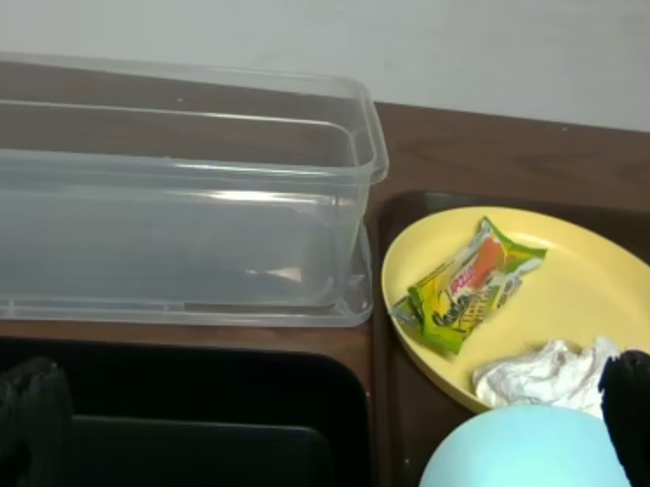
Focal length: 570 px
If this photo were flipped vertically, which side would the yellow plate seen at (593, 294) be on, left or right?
Right.
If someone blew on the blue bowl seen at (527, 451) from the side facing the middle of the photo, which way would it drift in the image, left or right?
Right.
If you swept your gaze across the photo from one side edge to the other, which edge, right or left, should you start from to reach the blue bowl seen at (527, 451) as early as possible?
Right.
